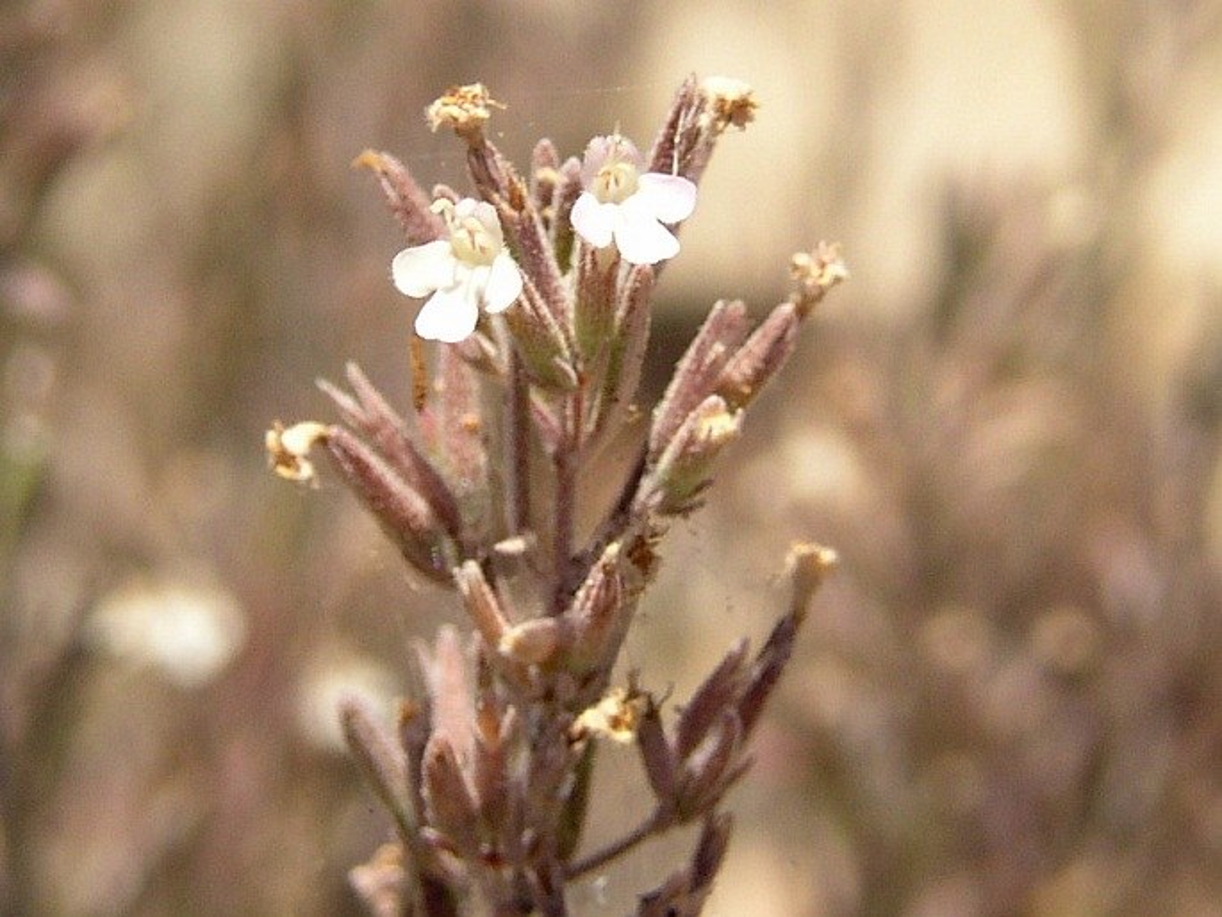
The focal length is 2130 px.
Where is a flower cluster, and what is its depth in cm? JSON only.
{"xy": [591, 216], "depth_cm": 8.4}
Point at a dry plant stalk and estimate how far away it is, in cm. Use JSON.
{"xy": [511, 541], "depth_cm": 8.7}
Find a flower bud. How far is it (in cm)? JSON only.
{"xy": [698, 370], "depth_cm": 9.0}
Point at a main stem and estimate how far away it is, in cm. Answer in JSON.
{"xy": [566, 502], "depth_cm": 8.8}
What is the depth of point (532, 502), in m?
0.090
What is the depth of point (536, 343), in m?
0.084
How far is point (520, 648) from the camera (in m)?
0.084
